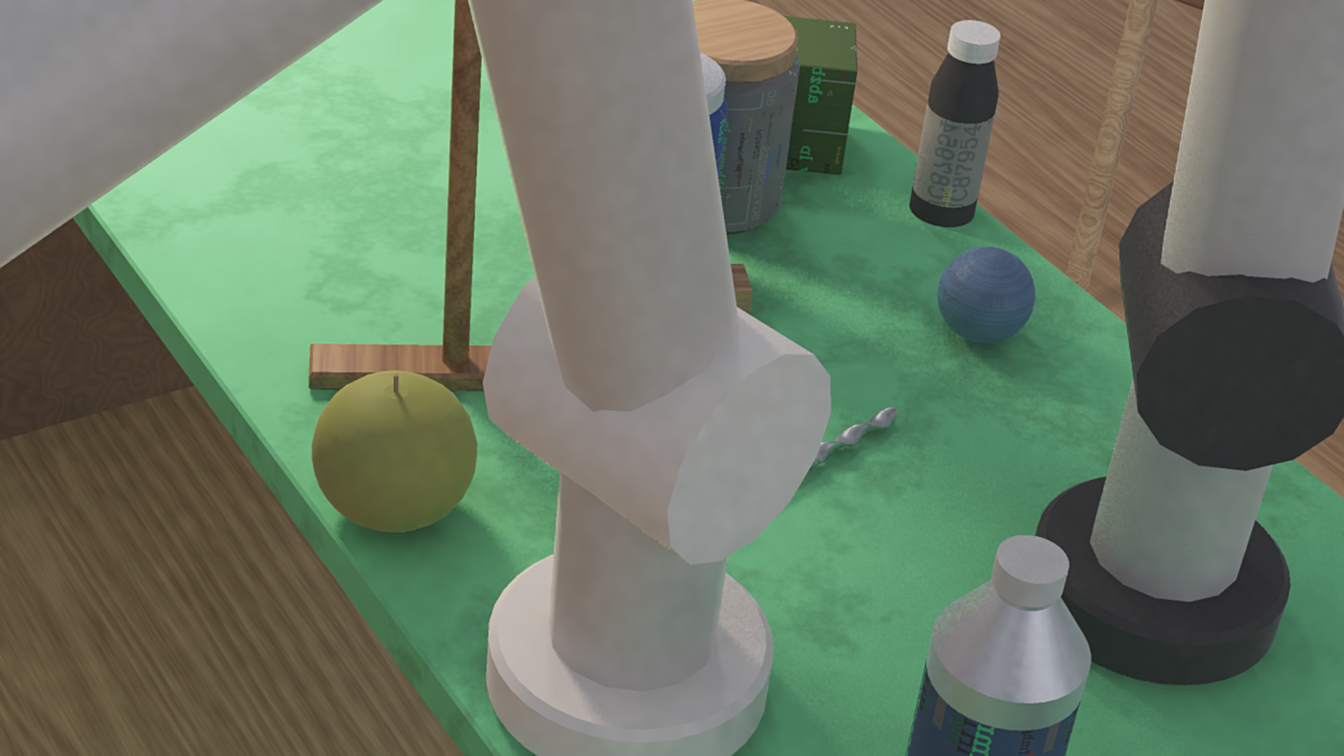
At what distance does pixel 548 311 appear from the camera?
912mm

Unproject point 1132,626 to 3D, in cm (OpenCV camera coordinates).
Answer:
(22.3, 12.0, 110.4)

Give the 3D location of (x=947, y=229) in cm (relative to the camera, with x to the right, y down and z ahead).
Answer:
(17.3, -9.3, 143.4)

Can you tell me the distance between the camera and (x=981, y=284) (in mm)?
1302

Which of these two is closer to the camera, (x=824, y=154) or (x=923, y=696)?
(x=923, y=696)

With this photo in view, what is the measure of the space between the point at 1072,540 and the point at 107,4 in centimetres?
66.2

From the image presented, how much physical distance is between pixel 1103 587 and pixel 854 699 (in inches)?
5.43

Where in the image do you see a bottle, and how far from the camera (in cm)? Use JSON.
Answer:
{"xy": [957, 128], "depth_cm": 139.3}

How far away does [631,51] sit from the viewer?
2.593ft

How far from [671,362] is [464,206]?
313 mm

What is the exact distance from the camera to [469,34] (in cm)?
113.1

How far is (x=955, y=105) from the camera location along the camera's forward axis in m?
1.384

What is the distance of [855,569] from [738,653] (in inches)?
5.05

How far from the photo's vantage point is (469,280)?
1.225m

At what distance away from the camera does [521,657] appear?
1.048 metres

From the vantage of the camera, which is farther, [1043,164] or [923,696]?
[1043,164]

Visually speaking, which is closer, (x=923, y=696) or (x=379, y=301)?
(x=923, y=696)

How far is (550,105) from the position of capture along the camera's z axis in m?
0.805
